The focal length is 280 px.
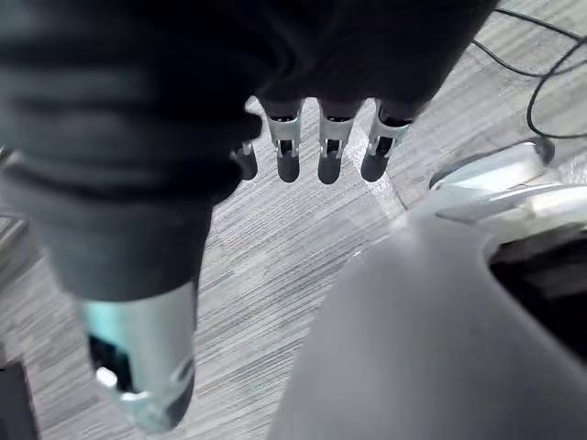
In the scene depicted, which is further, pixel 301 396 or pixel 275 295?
pixel 275 295

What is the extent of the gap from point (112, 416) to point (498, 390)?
3.217 feet

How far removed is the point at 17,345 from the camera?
947 millimetres

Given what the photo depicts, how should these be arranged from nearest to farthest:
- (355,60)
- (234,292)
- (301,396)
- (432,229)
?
(355,60), (301,396), (432,229), (234,292)

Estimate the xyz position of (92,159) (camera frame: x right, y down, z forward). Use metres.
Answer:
(-0.032, -0.012, 0.046)

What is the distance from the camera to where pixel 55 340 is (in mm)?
869

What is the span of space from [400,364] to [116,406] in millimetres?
925

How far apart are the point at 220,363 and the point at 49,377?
24.56 inches

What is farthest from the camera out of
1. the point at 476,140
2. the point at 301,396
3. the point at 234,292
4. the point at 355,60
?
the point at 234,292

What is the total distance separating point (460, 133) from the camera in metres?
0.533

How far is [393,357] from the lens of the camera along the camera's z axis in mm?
118

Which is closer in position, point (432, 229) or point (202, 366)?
point (432, 229)

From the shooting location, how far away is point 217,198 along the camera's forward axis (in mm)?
61

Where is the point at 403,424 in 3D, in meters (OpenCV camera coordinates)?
(0.039, 0.064, 0.092)

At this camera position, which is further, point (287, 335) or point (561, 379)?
point (287, 335)

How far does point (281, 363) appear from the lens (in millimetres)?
654

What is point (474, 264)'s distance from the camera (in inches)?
5.57

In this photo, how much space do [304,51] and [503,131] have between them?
0.613 m

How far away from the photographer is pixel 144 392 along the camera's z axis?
6.6 cm

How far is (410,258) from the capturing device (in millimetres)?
182

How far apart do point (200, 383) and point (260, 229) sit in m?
0.443

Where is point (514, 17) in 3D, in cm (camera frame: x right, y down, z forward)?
(42.9, -40.3, 50.8)

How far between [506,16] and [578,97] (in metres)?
0.201
